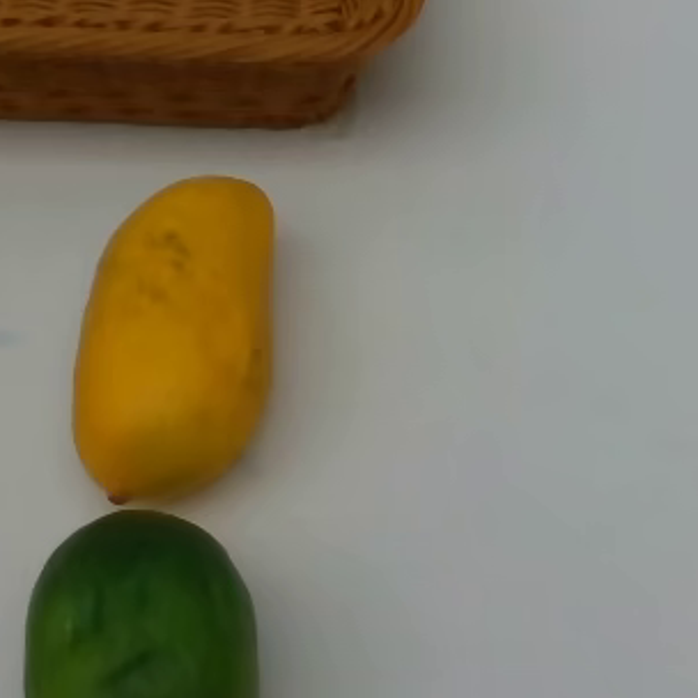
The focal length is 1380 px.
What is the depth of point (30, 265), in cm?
48.7
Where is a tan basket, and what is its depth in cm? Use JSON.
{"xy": [33, 70], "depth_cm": 48.8}
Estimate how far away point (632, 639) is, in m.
0.40
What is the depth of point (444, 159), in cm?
52.1
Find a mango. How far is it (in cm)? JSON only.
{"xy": [173, 331], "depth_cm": 40.6}
